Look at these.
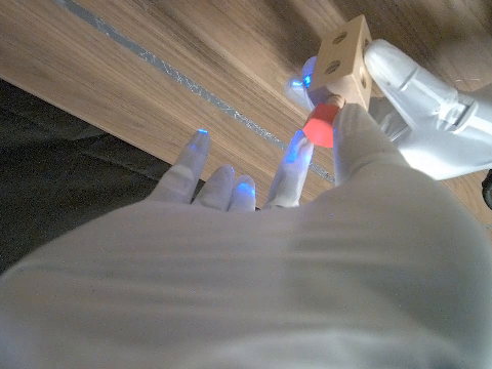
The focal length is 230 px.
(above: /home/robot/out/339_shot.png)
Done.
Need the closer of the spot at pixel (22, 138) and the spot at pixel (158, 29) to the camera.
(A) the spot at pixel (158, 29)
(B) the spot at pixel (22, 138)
(A)
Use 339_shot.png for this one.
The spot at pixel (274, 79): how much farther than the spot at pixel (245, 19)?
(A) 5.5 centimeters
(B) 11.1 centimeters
(A)
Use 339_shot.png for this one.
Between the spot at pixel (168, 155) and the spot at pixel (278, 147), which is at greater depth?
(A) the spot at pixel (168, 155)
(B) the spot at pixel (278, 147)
(A)
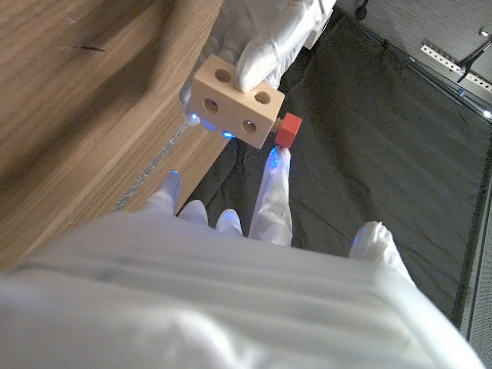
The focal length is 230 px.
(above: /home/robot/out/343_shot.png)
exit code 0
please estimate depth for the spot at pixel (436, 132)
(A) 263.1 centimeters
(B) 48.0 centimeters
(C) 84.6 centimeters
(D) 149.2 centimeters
(C)
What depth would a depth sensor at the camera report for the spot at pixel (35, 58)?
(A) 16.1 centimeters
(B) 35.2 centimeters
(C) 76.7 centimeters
(A)
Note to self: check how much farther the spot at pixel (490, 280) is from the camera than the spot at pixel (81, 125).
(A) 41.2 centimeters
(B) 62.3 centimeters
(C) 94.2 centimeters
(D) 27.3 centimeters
(C)
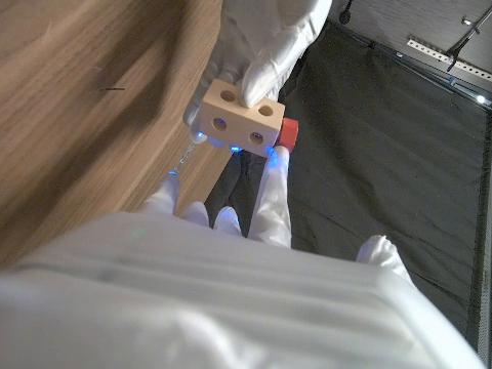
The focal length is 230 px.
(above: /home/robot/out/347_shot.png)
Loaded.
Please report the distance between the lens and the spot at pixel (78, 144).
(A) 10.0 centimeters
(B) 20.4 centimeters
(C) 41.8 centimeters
(B)
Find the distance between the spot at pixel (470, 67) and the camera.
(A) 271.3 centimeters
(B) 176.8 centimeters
(B)
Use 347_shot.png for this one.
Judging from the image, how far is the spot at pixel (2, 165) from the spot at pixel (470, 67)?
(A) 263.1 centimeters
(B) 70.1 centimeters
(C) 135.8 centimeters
(A)
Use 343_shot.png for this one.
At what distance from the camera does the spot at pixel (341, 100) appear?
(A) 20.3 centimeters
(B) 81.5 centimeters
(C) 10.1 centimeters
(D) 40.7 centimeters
(B)
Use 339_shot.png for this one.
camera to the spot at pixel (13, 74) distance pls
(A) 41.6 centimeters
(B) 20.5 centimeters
(A)
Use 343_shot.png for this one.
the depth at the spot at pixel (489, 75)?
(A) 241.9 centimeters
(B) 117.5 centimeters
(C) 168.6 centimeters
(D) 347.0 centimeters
(C)
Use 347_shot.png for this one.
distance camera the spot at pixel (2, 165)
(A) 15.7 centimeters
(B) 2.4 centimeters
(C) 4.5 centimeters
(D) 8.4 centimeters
(A)
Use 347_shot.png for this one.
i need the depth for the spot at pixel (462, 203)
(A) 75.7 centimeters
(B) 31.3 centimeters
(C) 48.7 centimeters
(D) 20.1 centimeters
(A)
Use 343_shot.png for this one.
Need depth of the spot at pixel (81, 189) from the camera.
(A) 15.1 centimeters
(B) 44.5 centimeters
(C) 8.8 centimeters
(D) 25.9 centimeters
(D)
